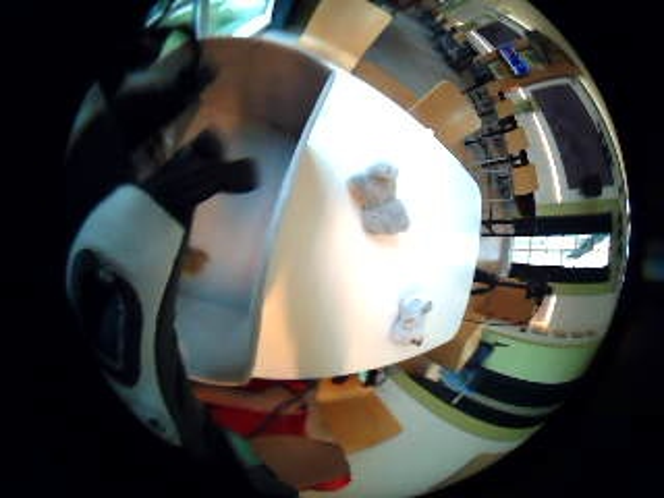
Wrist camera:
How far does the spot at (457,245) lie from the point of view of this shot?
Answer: 18.7 in
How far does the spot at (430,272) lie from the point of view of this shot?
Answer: 16.3 in
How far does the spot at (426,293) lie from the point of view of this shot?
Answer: 16.0 in
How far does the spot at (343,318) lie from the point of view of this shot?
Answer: 11.9 in
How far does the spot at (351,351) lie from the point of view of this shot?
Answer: 12.2 in
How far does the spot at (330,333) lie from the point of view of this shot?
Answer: 11.4 in
